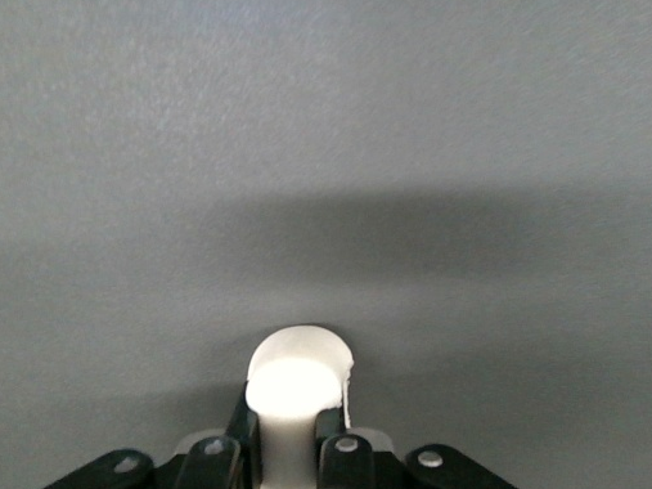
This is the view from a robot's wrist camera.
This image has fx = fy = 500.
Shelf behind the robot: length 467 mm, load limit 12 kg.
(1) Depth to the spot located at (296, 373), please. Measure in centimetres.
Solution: The depth is 14.3 cm.
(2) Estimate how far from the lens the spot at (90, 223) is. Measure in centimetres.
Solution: About 15.8 cm from the camera.
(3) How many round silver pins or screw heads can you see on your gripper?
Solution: Four
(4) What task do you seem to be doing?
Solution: Unclear, perhaps holding a white rounded object
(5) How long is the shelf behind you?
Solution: The shelf behind me is 467 mm long.
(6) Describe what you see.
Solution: A bright white, round-topped object sits between the black jaws of my gripper, in front of a plain grey surface with soft shadows.
